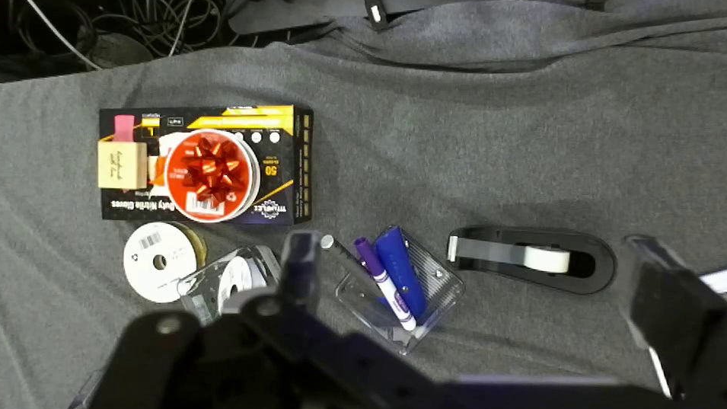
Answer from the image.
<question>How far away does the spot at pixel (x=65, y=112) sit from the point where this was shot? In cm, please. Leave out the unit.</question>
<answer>72.6</answer>
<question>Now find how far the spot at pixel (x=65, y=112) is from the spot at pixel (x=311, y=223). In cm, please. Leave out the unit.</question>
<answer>35.9</answer>
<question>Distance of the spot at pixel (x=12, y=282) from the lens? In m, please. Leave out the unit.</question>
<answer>0.758</answer>
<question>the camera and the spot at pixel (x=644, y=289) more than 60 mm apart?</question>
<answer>Yes</answer>
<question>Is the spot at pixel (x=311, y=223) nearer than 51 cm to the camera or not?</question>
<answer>No</answer>
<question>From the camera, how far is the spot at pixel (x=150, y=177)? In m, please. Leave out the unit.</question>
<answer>0.637</answer>
